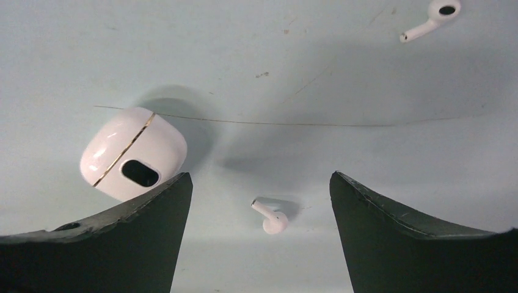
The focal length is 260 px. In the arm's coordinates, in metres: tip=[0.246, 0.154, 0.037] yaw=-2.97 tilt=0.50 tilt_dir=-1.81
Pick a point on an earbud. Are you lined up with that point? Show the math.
Earbud: pixel (439, 12)
Going straight down, the gripper lands at: (251, 157)
Offset right in the image ≈ 0.102 m
Offset up in the image ≈ 0.087 m
Image right, in the arm's axes = (cos(yaw), sin(yaw)) = (cos(-2.97), sin(-2.97)) = (-0.985, -0.171)
Image up, in the arm's axes = (-sin(yaw), cos(yaw)) = (0.171, -0.985)
Move = offset right × image right + offset up × image up = 0.102 × (-0.985, -0.171) + 0.087 × (0.171, -0.985) = (-0.086, -0.103) m
Target = tip + move = (0.246, 0.154) + (-0.086, -0.103) = (0.160, 0.051) m
Distance to move = √((-0.086)² + (-0.103)²) = 0.134 m
Lined up (within 0.02 m)? 0.134 ≥ 0.02, so no
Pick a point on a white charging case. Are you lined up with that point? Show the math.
White charging case: pixel (135, 152)
Going straight down, the gripper lands at: (251, 157)
Offset right in the image ≈ -0.065 m
Offset up in the image ≈ 0.019 m
Image right, in the arm's axes = (cos(yaw), sin(yaw)) = (cos(-2.97), sin(-2.97)) = (-0.985, -0.171)
Image up, in the arm's axes = (-sin(yaw), cos(yaw)) = (0.171, -0.985)
Move = offset right × image right + offset up × image up = -0.065 × (-0.985, -0.171) + 0.019 × (0.171, -0.985) = (0.067, -0.008) m
Target = tip + move = (0.246, 0.154) + (0.067, -0.008) = (0.313, 0.146) m
Distance to move = √(0.067² + (-0.008)²) = 0.067 m
Lined up (within 0.02 m)? 0.067 ≥ 0.02, so no
